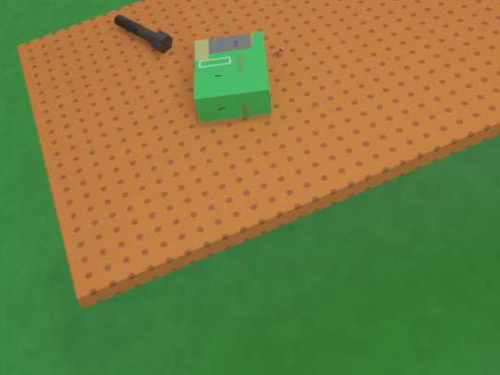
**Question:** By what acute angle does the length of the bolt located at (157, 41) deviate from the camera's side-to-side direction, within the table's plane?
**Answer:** Approximately 41 degrees.

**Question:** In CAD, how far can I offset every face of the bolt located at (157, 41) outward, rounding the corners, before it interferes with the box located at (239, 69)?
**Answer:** Approximately 2.8 inches.

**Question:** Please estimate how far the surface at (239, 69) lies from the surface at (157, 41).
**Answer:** Approximately 7.3 inches.

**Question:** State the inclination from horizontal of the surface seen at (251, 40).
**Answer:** Approximately 0 degrees.

